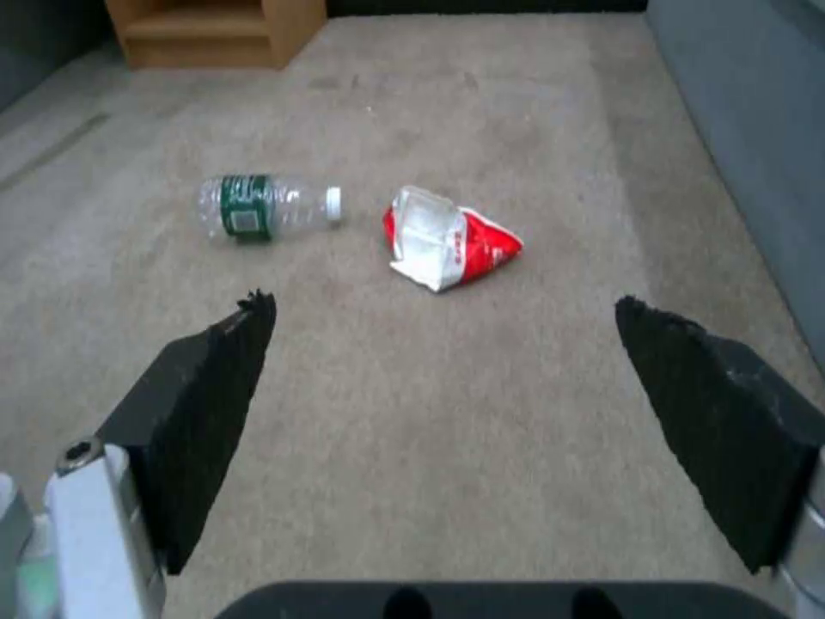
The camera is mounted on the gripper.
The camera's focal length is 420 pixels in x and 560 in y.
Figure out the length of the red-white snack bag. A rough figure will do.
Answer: 137 mm
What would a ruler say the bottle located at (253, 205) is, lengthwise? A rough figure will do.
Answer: 176 mm
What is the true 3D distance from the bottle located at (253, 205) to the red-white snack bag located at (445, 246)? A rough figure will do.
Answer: 240 mm
